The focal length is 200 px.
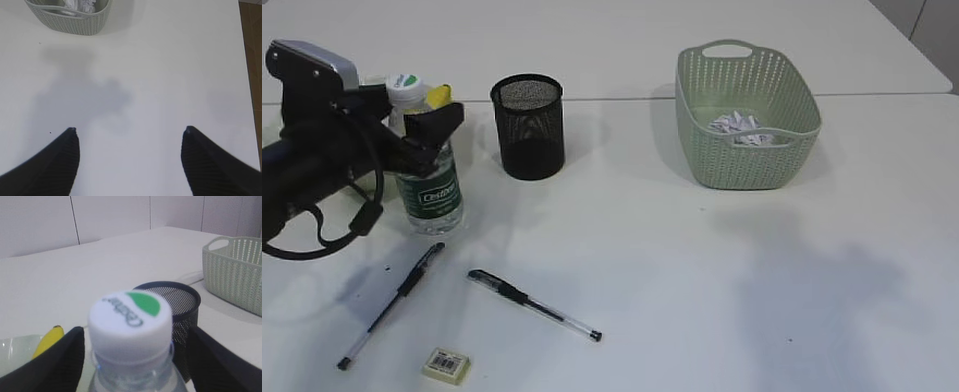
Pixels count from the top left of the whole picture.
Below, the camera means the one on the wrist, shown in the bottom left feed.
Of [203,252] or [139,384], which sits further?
[203,252]

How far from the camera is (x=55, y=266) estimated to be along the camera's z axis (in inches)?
25.90

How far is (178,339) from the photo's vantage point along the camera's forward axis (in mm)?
213

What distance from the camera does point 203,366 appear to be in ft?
0.306

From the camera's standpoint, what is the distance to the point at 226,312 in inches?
14.53

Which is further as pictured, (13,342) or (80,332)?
(13,342)

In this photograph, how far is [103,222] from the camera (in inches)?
36.74

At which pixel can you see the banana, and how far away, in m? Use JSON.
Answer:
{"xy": [46, 341], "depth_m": 0.224}

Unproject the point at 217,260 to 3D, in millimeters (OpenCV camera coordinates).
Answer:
(161, -49, 375)

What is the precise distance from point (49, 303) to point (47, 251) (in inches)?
19.16

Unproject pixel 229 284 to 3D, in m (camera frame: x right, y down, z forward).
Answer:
(0.179, -0.006, 0.372)

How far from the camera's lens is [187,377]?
24.6 centimetres

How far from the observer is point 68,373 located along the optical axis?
0.312 ft

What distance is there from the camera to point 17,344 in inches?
10.16

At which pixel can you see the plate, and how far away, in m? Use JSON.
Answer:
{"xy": [12, 348], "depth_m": 0.256}

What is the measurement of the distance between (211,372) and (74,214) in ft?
2.908

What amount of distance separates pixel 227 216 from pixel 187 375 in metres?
1.379

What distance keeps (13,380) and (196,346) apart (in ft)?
0.260

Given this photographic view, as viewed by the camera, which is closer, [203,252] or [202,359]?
[202,359]
